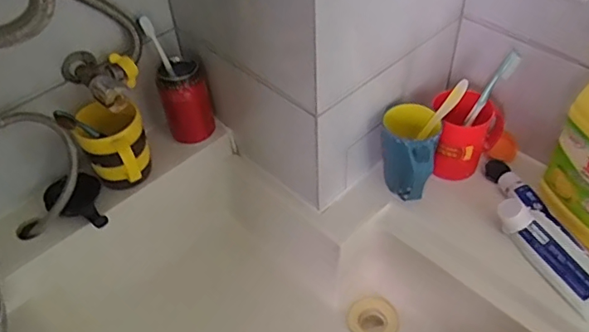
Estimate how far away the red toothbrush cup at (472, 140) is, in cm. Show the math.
Opposite edges: (468, 89), (468, 177)
Actual size: about 12.0 cm
Size in the image = 177 - 89 = 88 px
Focal length: about 520 px
Distance from the camera = focal length * actual size / size in the image = 520 * 12.0 / 88 = 70.9 cm
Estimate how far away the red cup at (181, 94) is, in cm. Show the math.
Opposite edges: (173, 56), (199, 142)
Actual size: about 12.6 cm
Size in the image = sqrt((199 - 173)^2 + (142 - 56)^2) = 90 px
Distance from the camera = focal length * actual size / size in the image = 520 * 12.6 / 90 = 72.8 cm
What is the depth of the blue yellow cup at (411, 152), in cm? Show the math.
Opposite edges: (414, 103), (404, 200)
Actual size: about 12.9 cm
Size in the image = sqrt((414 - 404)^2 + (200 - 103)^2) = 98 px
Distance from the camera = focal length * actual size / size in the image = 520 * 12.9 / 98 = 68.4 cm
